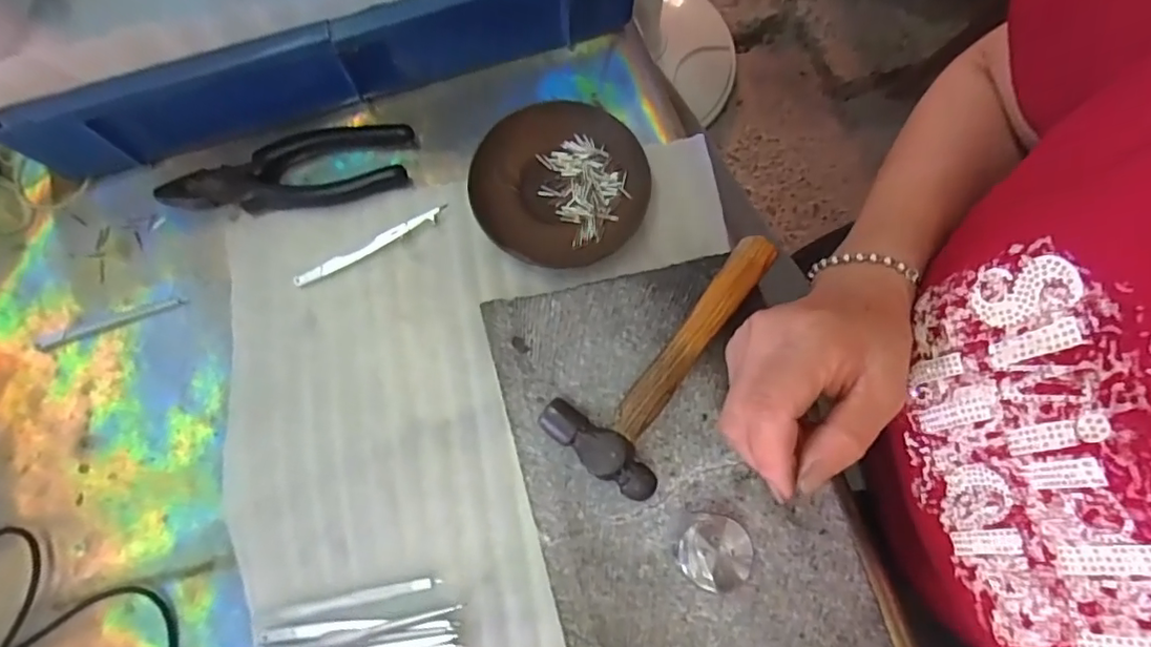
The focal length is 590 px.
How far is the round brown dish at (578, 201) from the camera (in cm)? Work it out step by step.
Edge pixels: (467, 184), (652, 184)
Real size across the line of sight ≈ 12.4 cm
Size in pixels = 652 - 467 = 185 px
Depth = focal length * real size / size in pixels = 590 * 12.4 / 185 = 39.5 cm
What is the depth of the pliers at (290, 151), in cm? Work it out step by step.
Edge pixels: (163, 184), (415, 148)
Real size across the line of sight ≈ 16.9 cm
Size in pixels = sqrt((415 - 163)^2 + (184 - 148)^2) = 255 px
Depth = focal length * real size / size in pixels = 590 * 16.9 / 255 = 39.1 cm
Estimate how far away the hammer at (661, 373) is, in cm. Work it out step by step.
Edge pixels: (762, 235), (627, 498)
Real size across the line of sight ≈ 15.3 cm
Size in pixels = sqrt((762 - 627)^2 + (498 - 235)^2) = 296 px
Depth = focal length * real size / size in pixels = 590 * 15.3 / 296 = 30.5 cm
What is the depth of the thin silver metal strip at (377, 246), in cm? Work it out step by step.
Edge pixels: (294, 285), (444, 208)
Real size across the line of sight ≈ 10.9 cm
Size in pixels = sqrt((444 - 294)^2 + (285 - 208)^2) = 169 px
Depth = focal length * real size / size in pixels = 590 * 10.9 / 169 = 38.1 cm
